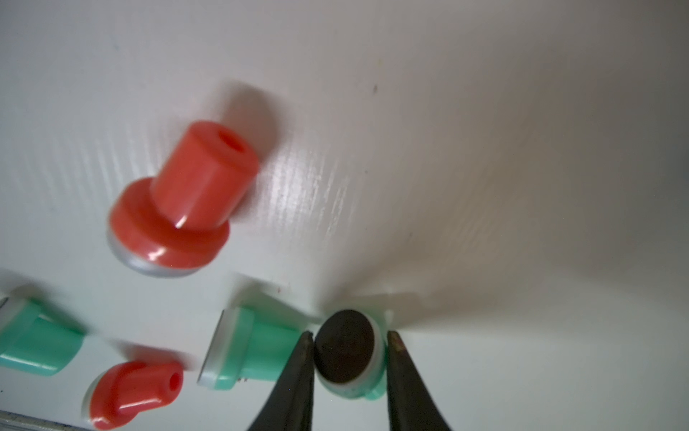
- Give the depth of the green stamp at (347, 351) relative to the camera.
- 89 mm.
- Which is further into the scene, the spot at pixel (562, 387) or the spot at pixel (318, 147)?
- The spot at pixel (562, 387).
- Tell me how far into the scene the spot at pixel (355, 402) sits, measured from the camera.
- 138 mm.
